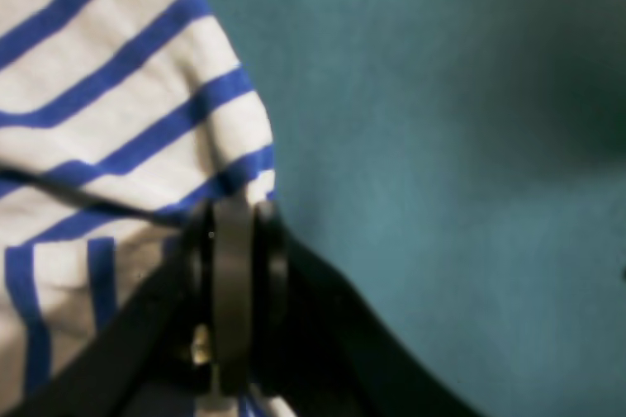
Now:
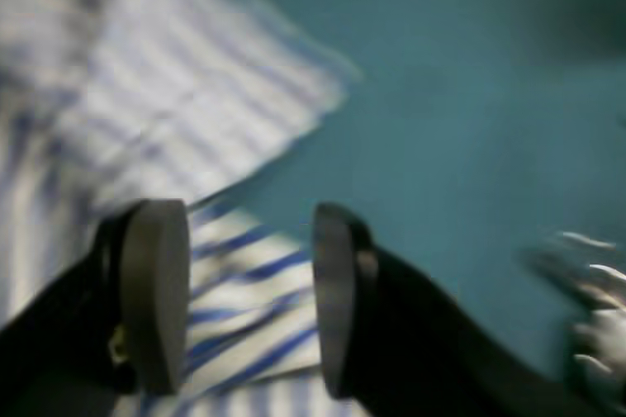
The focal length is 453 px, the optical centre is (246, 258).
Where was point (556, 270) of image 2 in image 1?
out of view
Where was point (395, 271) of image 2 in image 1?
on the gripper
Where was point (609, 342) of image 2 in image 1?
out of view
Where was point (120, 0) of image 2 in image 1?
out of view
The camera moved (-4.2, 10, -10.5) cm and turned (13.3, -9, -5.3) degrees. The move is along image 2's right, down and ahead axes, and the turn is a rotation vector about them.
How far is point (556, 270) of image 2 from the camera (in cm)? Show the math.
In image 1: out of view, so can't triangulate
Estimated depth ~ 20.8 cm
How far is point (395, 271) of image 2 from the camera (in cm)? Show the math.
In image 1: it moves with the camera, so can't triangulate
Estimated depth ~ 8.5 cm
